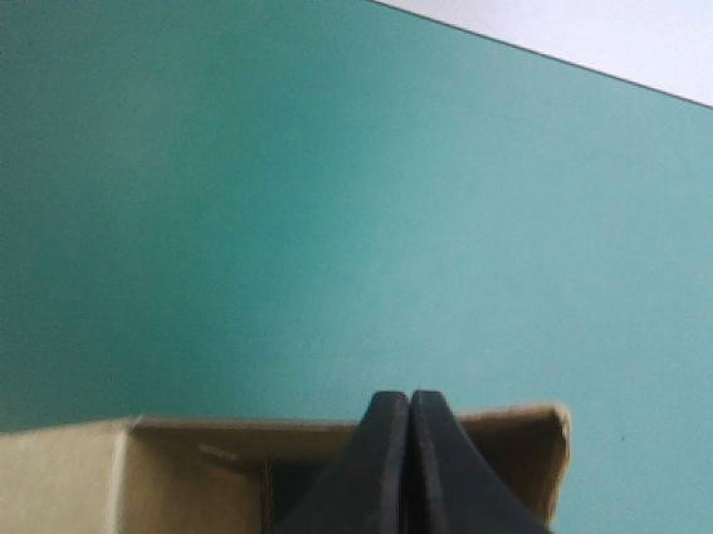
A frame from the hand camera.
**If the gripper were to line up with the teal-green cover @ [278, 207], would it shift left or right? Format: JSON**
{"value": "left"}

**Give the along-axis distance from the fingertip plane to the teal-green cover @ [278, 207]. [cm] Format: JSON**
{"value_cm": 24.6}

